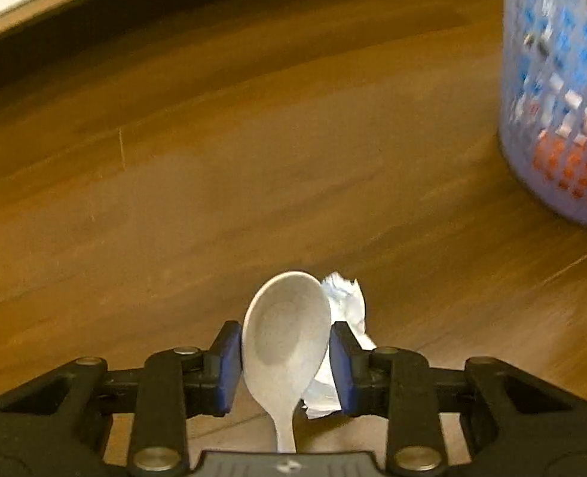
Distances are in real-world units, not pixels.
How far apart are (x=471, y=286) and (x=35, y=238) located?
31.8 cm

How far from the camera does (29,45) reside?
522 millimetres

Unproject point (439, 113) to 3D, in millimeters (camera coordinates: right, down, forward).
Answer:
(119, -101, 337)

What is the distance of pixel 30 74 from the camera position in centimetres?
46.9

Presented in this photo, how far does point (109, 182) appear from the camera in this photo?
33.5cm

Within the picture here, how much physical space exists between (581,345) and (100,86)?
47.9 centimetres

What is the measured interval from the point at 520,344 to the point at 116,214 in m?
0.287

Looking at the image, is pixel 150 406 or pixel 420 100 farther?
pixel 420 100

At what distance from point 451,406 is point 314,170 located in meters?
0.239

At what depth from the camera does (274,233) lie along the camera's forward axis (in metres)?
0.288

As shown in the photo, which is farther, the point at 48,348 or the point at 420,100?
the point at 420,100

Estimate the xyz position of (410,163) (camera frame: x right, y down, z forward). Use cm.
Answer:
(8.4, -5.4, 30.9)

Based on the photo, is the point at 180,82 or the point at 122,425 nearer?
the point at 122,425

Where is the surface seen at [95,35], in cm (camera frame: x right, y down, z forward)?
(-25.9, -26.4, 49.6)

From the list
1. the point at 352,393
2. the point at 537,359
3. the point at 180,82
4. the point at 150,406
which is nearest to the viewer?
the point at 150,406

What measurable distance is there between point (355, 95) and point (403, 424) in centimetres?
32.9

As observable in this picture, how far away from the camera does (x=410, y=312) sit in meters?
0.246

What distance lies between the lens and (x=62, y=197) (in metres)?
0.331

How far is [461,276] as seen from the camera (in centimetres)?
25.5

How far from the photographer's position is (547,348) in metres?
0.221

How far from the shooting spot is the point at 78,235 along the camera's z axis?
306mm

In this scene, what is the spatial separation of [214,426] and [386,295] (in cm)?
12.2

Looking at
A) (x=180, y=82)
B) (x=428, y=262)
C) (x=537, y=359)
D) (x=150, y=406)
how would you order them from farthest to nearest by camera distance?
(x=180, y=82), (x=428, y=262), (x=537, y=359), (x=150, y=406)
